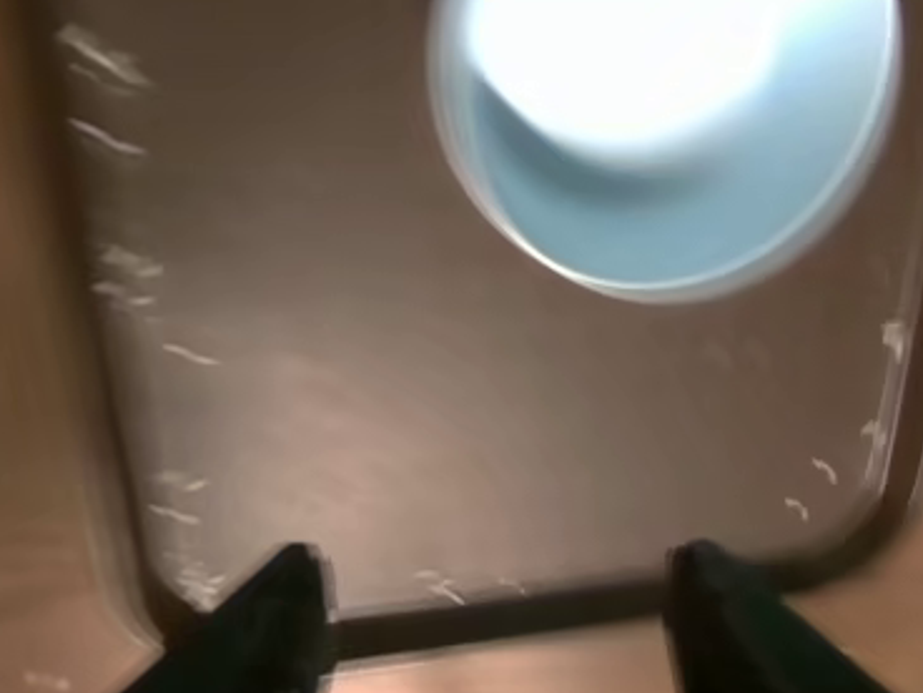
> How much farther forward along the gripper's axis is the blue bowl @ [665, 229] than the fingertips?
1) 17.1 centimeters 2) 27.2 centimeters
1)
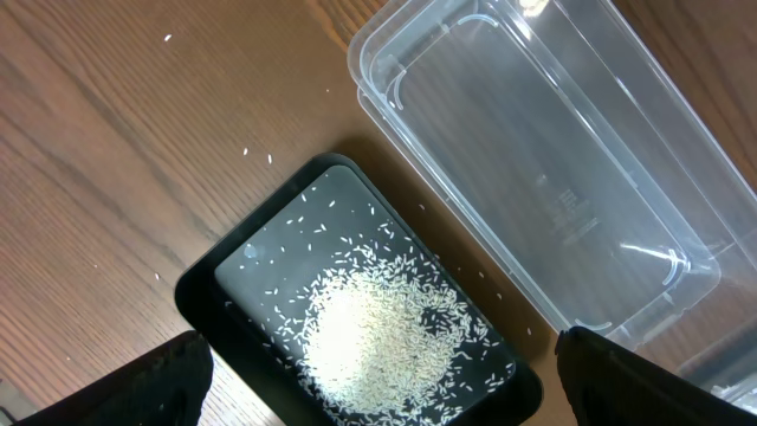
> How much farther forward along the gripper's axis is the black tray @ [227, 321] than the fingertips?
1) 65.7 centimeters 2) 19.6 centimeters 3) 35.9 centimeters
2)
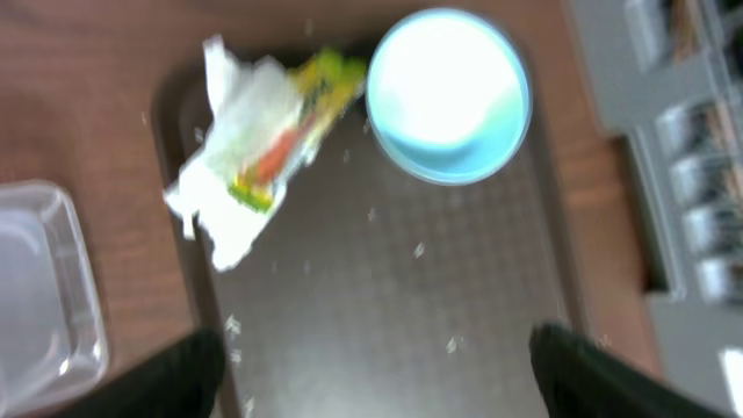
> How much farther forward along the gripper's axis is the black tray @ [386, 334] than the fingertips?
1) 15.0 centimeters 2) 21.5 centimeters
1)
